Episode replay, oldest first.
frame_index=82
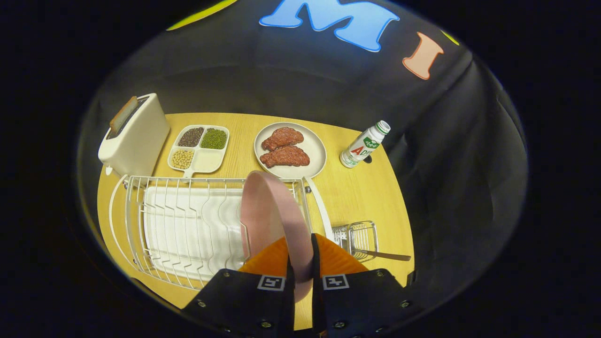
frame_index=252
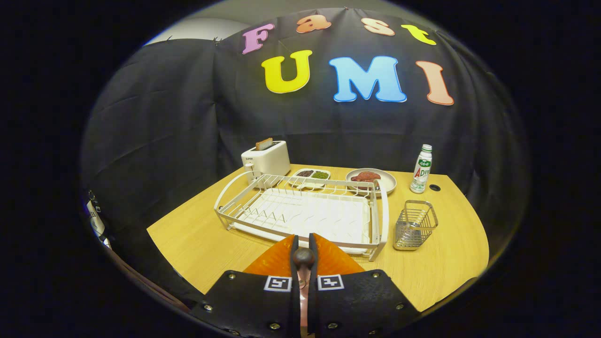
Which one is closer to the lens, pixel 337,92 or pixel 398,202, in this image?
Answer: pixel 398,202
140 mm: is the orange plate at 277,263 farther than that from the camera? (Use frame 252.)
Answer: Nope
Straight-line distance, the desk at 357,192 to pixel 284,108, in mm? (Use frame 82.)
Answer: 394
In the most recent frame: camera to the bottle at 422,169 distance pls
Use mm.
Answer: 420
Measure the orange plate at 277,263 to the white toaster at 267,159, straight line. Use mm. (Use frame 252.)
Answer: 510
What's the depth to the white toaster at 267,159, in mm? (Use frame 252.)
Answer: 563
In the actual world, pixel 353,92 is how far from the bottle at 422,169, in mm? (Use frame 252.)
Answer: 483
